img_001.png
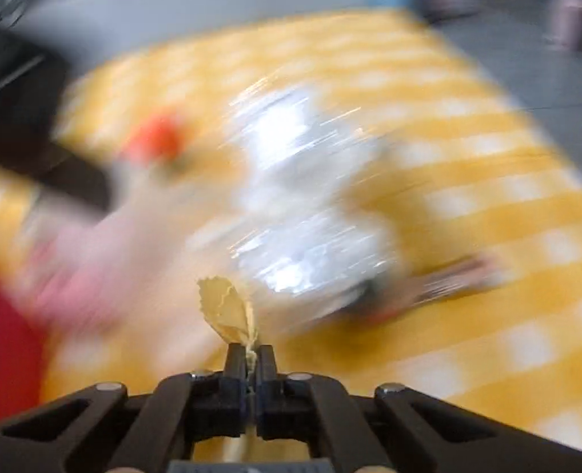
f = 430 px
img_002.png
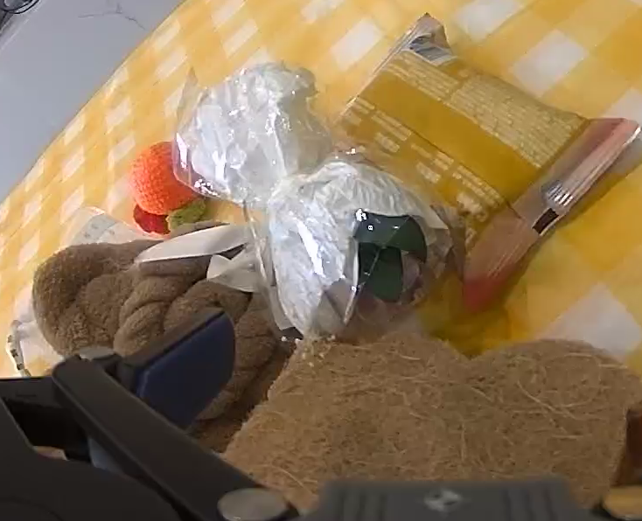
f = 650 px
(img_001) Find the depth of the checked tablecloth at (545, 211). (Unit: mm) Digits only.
254

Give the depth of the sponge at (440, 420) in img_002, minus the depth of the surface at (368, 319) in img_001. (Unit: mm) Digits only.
-42

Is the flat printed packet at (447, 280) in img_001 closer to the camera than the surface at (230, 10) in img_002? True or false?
true

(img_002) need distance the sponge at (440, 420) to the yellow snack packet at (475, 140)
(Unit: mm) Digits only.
105

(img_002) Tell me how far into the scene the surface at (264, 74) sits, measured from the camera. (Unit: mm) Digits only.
225

